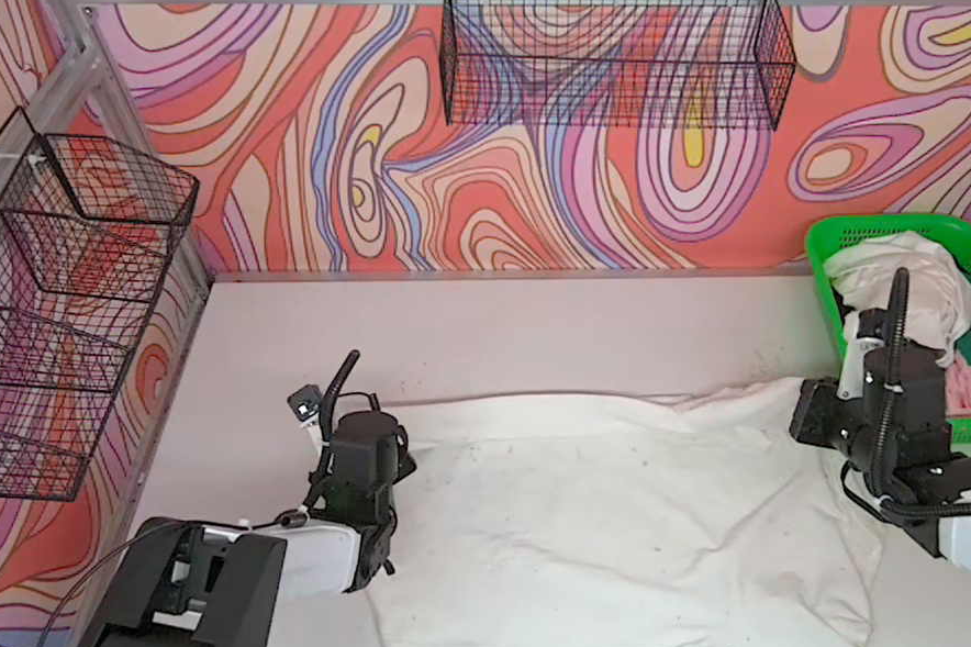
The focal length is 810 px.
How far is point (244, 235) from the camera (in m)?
1.220
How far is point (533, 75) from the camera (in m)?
1.043
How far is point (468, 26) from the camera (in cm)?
99.7
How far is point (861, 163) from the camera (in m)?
1.147
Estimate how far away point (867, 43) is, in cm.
101.7
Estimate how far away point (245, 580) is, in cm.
49.2
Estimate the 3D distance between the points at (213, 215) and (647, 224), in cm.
64.6
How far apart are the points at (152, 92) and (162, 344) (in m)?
0.355
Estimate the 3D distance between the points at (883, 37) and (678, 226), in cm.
37.6
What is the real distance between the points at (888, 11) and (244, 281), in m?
0.994
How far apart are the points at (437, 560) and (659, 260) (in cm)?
59.8
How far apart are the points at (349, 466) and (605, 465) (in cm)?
37.1
